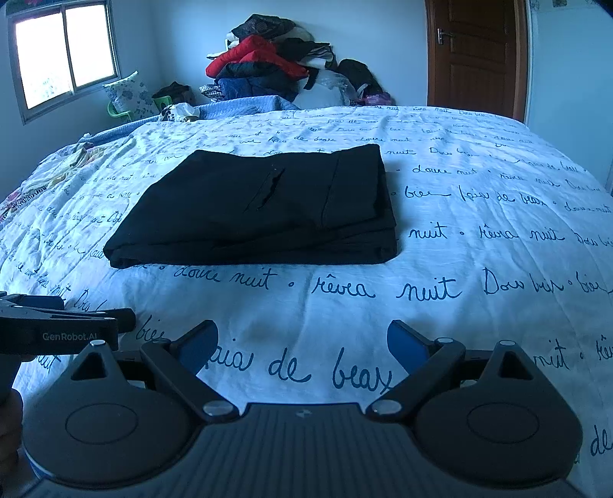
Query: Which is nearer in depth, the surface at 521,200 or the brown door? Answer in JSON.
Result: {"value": "surface at 521,200"}
